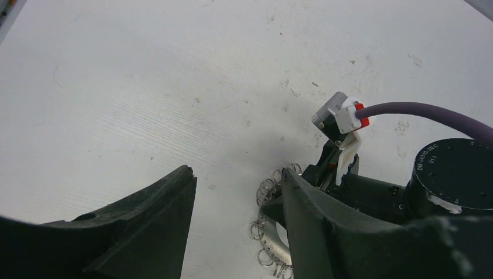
<question>Can you see the black round motor cap? True or false?</question>
<answer>true</answer>
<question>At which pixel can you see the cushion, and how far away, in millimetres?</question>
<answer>not in view</answer>
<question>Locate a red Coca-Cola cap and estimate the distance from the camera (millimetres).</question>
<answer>red Coca-Cola cap not visible</answer>
